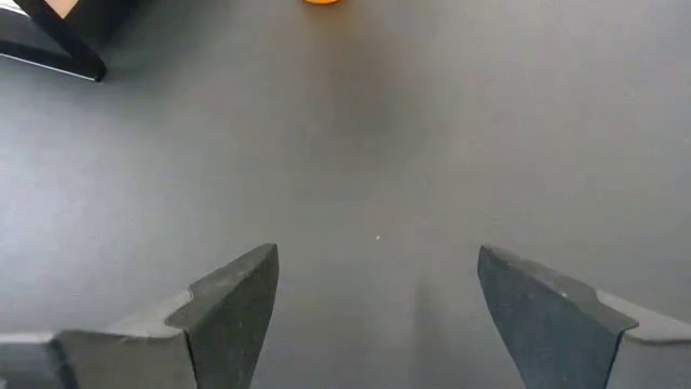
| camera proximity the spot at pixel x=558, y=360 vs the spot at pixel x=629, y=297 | spot at pixel x=558, y=360 |
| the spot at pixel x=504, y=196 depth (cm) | 17.3 |
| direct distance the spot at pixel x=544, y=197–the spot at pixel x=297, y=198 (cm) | 12.3 |
